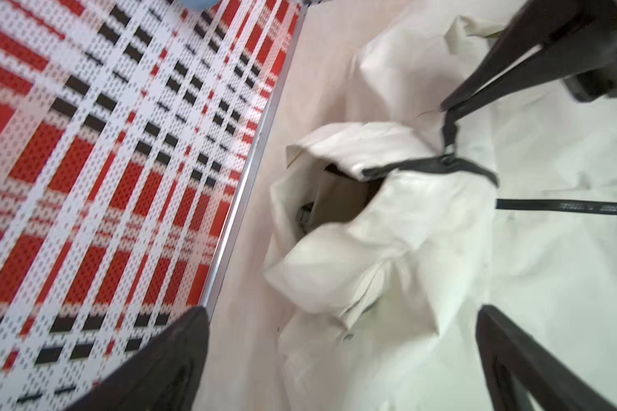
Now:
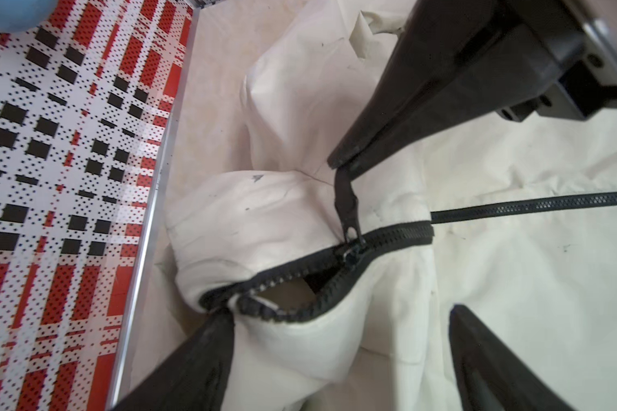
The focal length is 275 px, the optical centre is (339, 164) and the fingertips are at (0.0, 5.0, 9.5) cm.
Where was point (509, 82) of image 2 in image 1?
[583, 57]
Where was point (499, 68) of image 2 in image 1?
[577, 48]
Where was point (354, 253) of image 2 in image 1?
[448, 160]
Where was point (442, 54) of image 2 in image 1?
[539, 35]
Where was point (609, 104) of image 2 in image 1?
out of view
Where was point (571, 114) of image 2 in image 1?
out of view
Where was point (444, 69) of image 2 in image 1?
[540, 47]
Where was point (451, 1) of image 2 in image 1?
[552, 5]
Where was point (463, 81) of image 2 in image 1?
[551, 53]
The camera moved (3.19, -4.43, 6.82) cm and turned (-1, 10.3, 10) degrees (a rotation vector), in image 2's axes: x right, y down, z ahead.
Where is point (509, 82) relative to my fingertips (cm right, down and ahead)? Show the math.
In image 1: (583, 57)
Lens distortion: small, but non-square pixels can throw off triangulation
Depth ~ 8.1 cm
Right of the camera = (x - centre x) * depth / focal length = (509 - 339) * 8.1 / 275 = 5.0 cm
Down from the camera = (y - centre y) * depth / focal length = (82 - 164) * 8.1 / 275 = -2.4 cm
From the fingertips = (right, down, depth) - fingertips = (5.0, -2.4, 8.1) - (0.0, 5.0, 9.5) = (5.0, -7.4, -1.4) cm
Between the fingers? no
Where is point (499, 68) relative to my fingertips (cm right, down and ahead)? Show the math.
In image 1: (577, 48)
Lens distortion: small, but non-square pixels can throw off triangulation
Depth ~ 8.1 cm
Right of the camera = (x - centre x) * depth / focal length = (499 - 339) * 8.1 / 275 = 4.7 cm
Down from the camera = (y - centre y) * depth / focal length = (68 - 164) * 8.1 / 275 = -2.8 cm
From the fingertips = (right, down, depth) - fingertips = (4.7, -2.8, 8.1) - (0.0, 5.0, 9.5) = (4.7, -7.8, -1.4) cm
Between the fingers? no
